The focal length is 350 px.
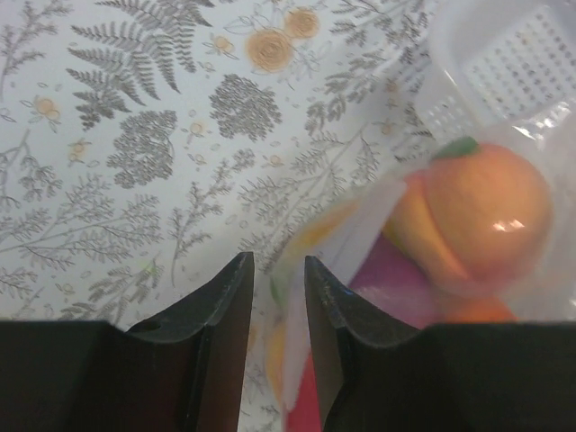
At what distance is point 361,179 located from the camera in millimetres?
317

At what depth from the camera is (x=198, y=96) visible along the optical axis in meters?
0.302

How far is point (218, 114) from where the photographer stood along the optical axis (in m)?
0.303

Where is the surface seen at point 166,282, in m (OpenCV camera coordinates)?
(-0.093, 0.051, 0.287)

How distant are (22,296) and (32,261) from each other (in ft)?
0.091

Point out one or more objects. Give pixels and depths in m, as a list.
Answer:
- orange fruit (485,212): 0.154 m

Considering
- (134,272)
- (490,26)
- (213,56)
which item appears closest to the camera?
(134,272)

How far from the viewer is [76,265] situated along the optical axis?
0.913ft

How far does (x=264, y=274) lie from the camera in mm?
299

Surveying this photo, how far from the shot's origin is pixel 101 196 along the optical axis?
285mm

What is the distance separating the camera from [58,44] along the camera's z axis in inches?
11.38

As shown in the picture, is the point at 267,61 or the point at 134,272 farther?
the point at 267,61

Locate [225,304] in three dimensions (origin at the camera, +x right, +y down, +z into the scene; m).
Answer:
(-0.014, 0.021, 0.089)

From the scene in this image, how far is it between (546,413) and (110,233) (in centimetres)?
30.1

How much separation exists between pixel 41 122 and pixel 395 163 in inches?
11.92

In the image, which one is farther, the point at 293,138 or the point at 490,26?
the point at 490,26

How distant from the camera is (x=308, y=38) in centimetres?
32.0

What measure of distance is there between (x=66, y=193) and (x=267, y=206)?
0.535 feet
